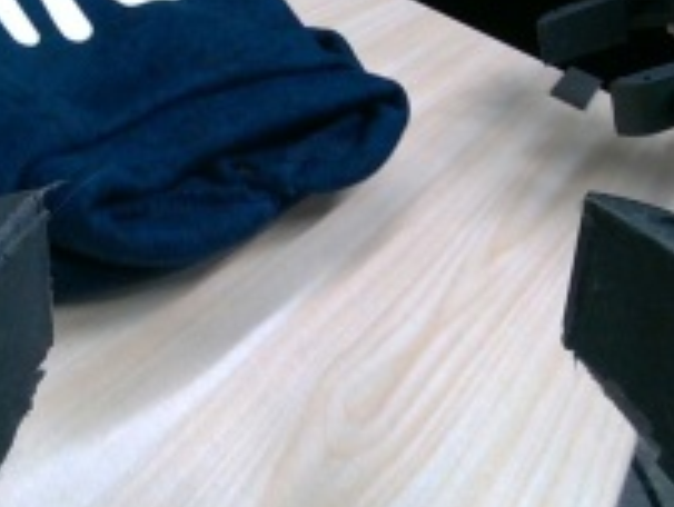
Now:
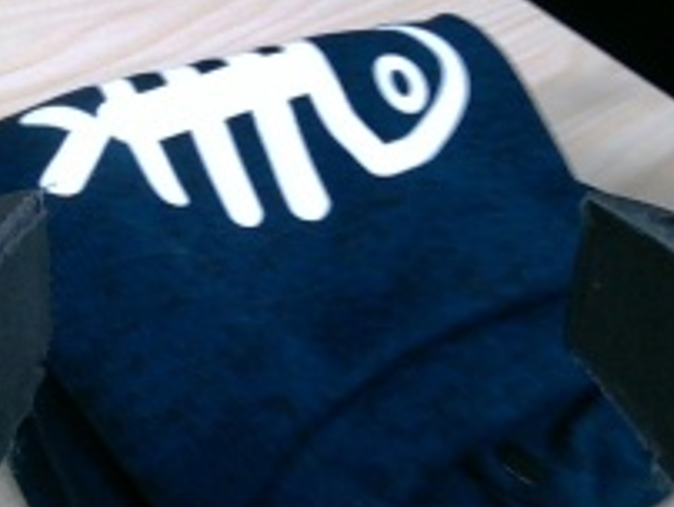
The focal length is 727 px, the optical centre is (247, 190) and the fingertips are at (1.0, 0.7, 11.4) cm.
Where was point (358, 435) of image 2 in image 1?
[119, 149]
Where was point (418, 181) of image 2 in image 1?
[161, 8]
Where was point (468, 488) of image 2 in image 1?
[205, 181]
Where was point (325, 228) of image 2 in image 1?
[91, 45]
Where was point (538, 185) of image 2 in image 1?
[265, 19]
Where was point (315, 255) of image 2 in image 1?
[83, 61]
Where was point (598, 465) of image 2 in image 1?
[303, 162]
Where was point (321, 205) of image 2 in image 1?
[87, 30]
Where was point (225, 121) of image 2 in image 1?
out of view
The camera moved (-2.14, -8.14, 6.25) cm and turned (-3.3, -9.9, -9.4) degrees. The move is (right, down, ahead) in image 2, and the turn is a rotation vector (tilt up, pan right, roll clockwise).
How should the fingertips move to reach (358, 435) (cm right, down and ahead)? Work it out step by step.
In image 1: (119, 149)
Lens distortion: small
Without the rotation = (119, 149) rotated by (3.3, 9.9, 9.4) degrees = (257, 98)
Shift in y = 98 − 435 = -337 px
Pixels from centre = 98 − 190 = -92 px
Depth = (focal length × move down − pixels from centre × move ahead) ÷ shift = (727 × (-8.14) − (-92) × 6.25) ÷ (-337) = (-5917.78 − (-575)) ÷ (-337) = -5342.78 ÷ (-337) = 15.9 cm
Right of the camera = (x − centre x) × depth ÷ focal length = (358 − 247) × 15.9 ÷ 727 = 2.4 cm
Down from the camera = (y − centre y) × depth ÷ focal length = (435 − 190) × 15.9 ÷ 727 = 5.4 cm
Offset = (right, down, depth) − fingertips = (2.4, 5.4, 15.9) − (1.0, 0.7, 11.4) = (1.4, 4.7, 4.5) cm
If I closed now, would that point be between the fingertips? no
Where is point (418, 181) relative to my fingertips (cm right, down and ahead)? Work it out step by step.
In image 1: (161, 8)
Lens distortion: small
Without the rotation = (161, 8) rotated by (3.3, 9.9, 9.4) degrees = (321, -38)
Shift in y = -38 − 181 = -219 px
Pixels from centre = -38 − 190 = -228 px
Depth = (focal length × move down − pixels from centre × move ahead) ÷ shift = (727 × (-8.14) − (-228) × 6.25) ÷ (-219) = (-5917.78 − (-1425)) ÷ (-219) = -4492.78 ÷ (-219) = 20.5 cm
Right of the camera = (x − centre x) × depth ÷ focal length = (418 − 247) × 20.5 ÷ 727 = 4.8 cm
Down from the camera = (y − centre y) × depth ÷ focal length = (181 − 190) × 20.5 ÷ 727 = -0.3 cm
Offset = (right, down, depth) − fingertips = (4.8, -0.3, 20.5) − (1.0, 0.7, 11.4) = (3.8, -1.0, 9.1) cm
If I closed now, would that point be between the fingertips? no
